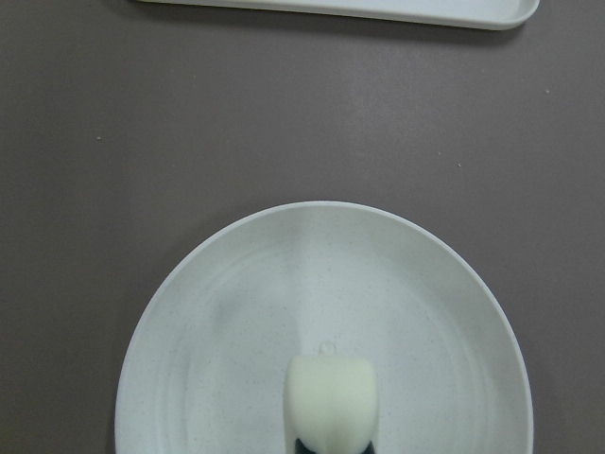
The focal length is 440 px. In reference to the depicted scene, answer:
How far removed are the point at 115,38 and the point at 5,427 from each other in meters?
0.232

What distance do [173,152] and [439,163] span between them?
16.3cm

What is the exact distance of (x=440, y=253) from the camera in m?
0.232

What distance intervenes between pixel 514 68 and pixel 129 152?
0.258 m

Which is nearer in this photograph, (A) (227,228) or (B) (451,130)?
(A) (227,228)

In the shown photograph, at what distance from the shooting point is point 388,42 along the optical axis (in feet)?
0.974

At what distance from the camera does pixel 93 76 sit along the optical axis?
27.3cm

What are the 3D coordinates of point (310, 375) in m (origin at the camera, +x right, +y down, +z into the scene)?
(0.003, 0.052, 0.156)

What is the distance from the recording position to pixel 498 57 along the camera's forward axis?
30.0 centimetres

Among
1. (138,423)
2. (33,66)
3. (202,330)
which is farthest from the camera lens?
(33,66)

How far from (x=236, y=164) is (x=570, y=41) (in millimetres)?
251

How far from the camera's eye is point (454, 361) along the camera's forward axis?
0.234 metres

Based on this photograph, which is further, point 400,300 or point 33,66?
point 33,66

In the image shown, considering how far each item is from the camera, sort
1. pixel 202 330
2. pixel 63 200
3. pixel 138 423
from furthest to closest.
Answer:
pixel 63 200 → pixel 202 330 → pixel 138 423

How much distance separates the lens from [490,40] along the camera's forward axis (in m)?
0.304

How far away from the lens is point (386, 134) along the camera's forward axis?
277mm

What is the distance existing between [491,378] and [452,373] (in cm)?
1.9

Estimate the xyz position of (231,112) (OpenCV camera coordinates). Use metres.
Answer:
(-0.045, -0.073, 0.274)

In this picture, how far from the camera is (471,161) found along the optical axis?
277 millimetres

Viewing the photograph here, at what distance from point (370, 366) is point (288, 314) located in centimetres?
5.2

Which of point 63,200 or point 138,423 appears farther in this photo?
point 63,200

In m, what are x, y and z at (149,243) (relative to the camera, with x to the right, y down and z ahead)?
(-0.086, 0.008, 0.247)

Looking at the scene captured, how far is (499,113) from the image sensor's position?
0.288 meters
